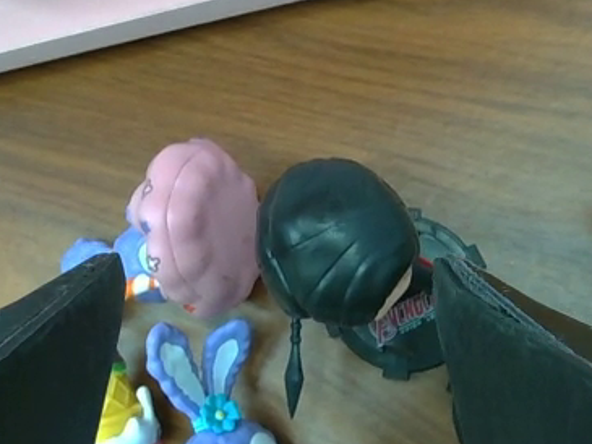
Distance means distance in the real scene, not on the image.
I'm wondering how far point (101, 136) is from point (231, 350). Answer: 0.117 m
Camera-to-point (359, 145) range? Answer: 0.243 m
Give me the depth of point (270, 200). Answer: 0.156 m
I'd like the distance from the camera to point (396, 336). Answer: 0.222 m
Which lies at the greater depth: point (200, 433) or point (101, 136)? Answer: Point (101, 136)
